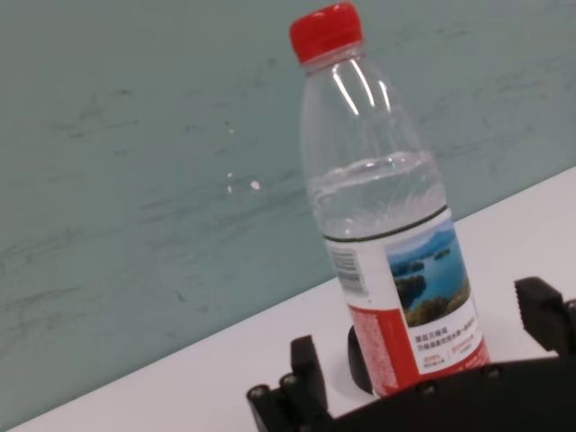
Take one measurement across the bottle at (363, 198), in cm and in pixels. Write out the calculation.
True span: about 6.0 cm
Edge pixels: (315, 215), (438, 174)
Apparent span = sqrt((438 - 315)^2 + (215 - 174)^2) = 130 px
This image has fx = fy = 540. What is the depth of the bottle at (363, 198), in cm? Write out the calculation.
Distance from the camera = focal length * true span / apparent span = 540 * 6.0 / 130 = 24.9 cm
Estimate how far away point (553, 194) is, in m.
0.63
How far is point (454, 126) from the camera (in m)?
0.63
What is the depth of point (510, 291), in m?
0.44
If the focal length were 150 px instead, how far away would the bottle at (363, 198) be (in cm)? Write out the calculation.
Distance from the camera = focal length * true span / apparent span = 150 * 6.0 / 130 = 6.9 cm
